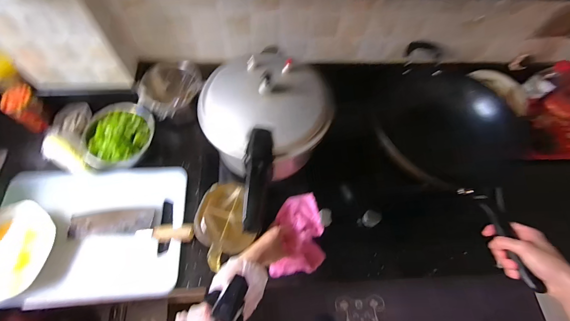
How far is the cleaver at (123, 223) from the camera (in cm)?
67.8
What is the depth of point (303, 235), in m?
0.658
